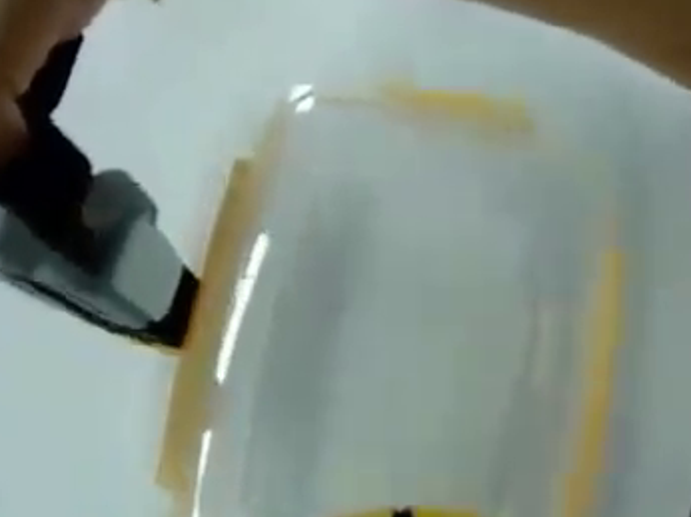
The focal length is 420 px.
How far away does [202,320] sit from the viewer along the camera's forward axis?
20.9 centimetres

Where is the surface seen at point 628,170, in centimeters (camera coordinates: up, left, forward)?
(6.2, -17.6, 22.1)

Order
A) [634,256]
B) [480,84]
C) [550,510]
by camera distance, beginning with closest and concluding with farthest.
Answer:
1. [550,510]
2. [634,256]
3. [480,84]

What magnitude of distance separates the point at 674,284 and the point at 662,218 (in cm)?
4.3

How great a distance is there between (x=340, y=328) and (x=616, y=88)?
0.252m

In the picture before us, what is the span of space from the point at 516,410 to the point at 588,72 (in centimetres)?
23.5

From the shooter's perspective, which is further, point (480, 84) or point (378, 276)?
point (480, 84)

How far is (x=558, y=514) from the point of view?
170 millimetres

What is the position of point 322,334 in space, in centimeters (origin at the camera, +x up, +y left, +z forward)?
(-3.7, 1.1, 20.3)

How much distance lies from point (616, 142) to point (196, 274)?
267 mm

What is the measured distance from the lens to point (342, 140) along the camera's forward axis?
232mm

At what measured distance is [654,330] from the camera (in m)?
0.193

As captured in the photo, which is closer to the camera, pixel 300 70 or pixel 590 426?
pixel 590 426

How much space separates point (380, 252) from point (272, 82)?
0.130 meters

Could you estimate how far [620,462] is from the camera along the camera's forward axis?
174 mm

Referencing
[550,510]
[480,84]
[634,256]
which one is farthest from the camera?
[480,84]

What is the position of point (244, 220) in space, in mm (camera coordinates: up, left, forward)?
(21, 54, 222)

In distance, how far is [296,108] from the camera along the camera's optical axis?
0.240 m

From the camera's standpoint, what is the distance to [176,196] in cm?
22.9

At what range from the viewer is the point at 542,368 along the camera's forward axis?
19.2cm

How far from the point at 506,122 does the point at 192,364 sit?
222mm

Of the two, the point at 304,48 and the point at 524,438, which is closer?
the point at 524,438

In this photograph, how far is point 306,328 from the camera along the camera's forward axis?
8.05 inches
